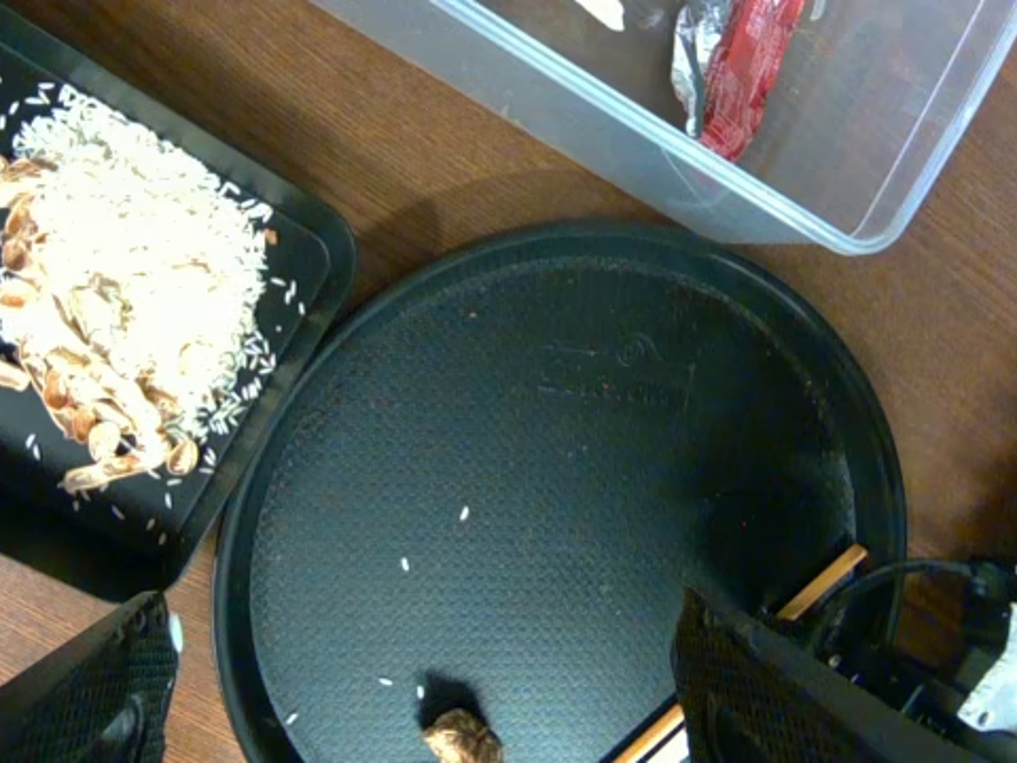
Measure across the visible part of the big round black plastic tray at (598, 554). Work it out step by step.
True span ≈ 34.9 cm
Edge pixels: (228, 708), (813, 310)
Span in the image = sqrt((813 - 228)^2 + (708 - 310)^2) = 708 px
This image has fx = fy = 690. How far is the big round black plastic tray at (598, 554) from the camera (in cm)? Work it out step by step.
Distance from the camera = focal length * true span / span in the image = 690 * 34.9 / 708 = 34.0 cm
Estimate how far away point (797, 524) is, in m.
0.376
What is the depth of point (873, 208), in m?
0.261
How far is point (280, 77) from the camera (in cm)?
30.8
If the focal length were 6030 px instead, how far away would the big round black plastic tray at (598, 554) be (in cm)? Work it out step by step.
Distance from the camera = focal length * true span / span in the image = 6030 * 34.9 / 708 = 297.2 cm
